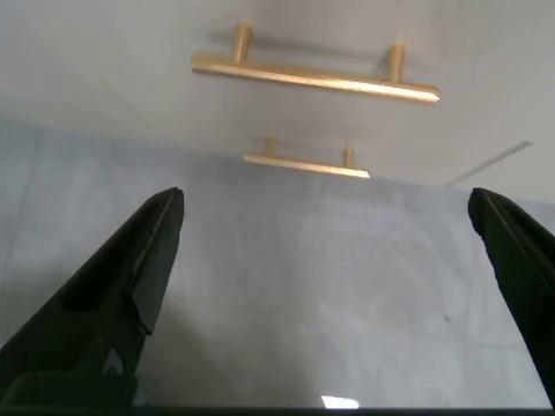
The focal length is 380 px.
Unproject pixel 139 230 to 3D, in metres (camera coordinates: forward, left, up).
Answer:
(0.112, 0.040, -0.007)

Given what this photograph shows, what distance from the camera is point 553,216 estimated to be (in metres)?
0.64

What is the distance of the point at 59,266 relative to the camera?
2.198 ft

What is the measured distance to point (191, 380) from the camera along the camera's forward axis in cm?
65.2

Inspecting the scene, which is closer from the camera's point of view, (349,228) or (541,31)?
(541,31)

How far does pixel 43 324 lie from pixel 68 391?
0.03 meters

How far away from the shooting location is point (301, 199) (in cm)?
66.3

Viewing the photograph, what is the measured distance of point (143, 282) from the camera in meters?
0.10

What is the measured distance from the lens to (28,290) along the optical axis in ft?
2.19

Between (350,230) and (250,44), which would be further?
(350,230)

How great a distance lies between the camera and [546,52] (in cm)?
19.6

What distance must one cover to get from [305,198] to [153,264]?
56.0 centimetres

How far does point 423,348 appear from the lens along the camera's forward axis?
0.63 meters

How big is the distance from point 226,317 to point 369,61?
0.52 m

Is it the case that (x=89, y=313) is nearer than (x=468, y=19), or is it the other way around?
(x=89, y=313)

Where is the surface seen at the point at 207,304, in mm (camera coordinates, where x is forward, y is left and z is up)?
(656, 118, -165)

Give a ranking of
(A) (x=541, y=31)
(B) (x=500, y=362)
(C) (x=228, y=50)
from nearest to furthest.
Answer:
(A) (x=541, y=31)
(C) (x=228, y=50)
(B) (x=500, y=362)

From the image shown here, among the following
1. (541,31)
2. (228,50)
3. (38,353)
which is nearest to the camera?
(38,353)

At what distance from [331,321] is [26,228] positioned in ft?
1.81

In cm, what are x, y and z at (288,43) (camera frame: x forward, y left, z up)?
(23.4, -0.7, 10.2)

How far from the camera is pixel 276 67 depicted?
24.9cm

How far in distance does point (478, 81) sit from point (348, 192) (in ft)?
1.39

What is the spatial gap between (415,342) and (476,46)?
550 mm
